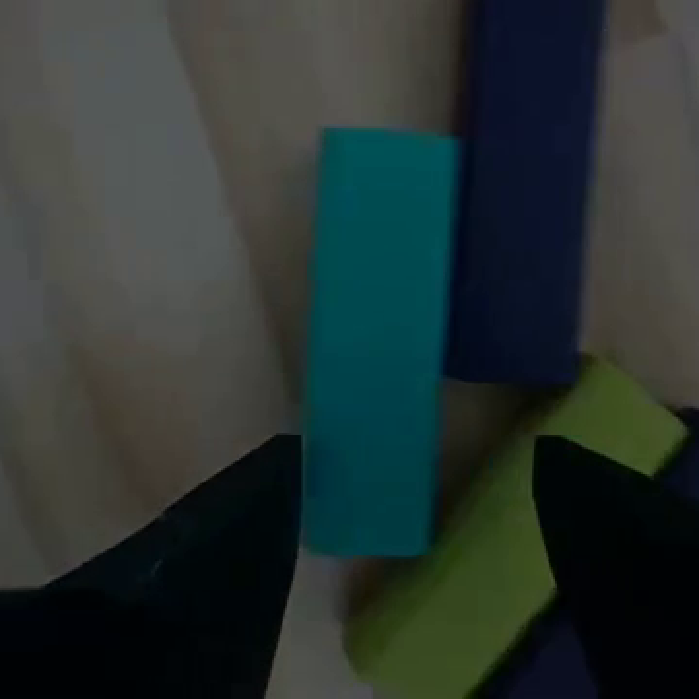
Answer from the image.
which is farther from the gripper fingertips, the yellow-green block at (498, 525) or the purple block at (521, 195)?
purple block
To bring the cyan block at (379, 332) to the yellow-green block at (498, 525), should the robot move it toward the left or the right side of the image?
right
As seen in the frame, should the yellow-green block at (498, 525) be carried up or down to reach the cyan block at (379, 332)?
up
